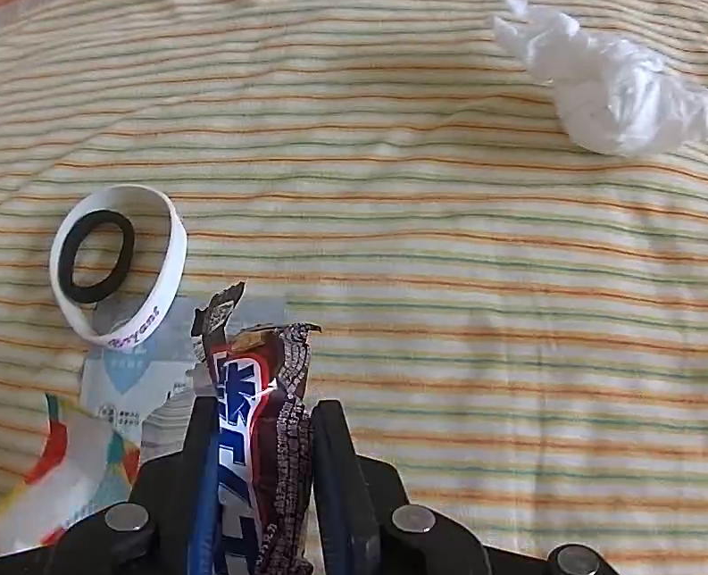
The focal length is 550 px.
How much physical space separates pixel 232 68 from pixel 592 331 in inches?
7.81

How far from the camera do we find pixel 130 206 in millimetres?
210

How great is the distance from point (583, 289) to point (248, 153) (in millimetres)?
145

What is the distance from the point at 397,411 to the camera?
0.176 meters

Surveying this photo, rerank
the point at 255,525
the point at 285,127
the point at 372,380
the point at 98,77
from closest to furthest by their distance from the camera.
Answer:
the point at 255,525 → the point at 372,380 → the point at 285,127 → the point at 98,77

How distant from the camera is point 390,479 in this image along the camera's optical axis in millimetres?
95

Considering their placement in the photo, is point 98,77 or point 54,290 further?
point 98,77

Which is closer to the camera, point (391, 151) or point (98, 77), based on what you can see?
point (391, 151)

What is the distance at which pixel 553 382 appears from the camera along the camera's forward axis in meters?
0.175

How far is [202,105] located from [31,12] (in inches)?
7.44

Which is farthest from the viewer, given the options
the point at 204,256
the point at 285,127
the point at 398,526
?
the point at 285,127

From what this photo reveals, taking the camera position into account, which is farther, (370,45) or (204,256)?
(370,45)

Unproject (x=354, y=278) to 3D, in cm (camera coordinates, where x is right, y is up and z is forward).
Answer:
(0.0, 0.3, 19.6)

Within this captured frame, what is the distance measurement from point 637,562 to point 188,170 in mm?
230

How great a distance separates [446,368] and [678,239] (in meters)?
0.108

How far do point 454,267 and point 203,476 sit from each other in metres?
0.128

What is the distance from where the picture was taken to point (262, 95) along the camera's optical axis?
0.236 m

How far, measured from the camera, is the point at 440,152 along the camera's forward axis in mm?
214

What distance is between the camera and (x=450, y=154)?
213mm

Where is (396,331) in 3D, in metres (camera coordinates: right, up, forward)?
(0.015, -0.015, 0.187)

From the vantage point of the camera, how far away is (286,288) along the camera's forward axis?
196 millimetres

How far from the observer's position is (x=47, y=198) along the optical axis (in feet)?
0.746

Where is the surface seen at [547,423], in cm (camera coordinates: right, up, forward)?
(6.5, -4.4, 17.0)
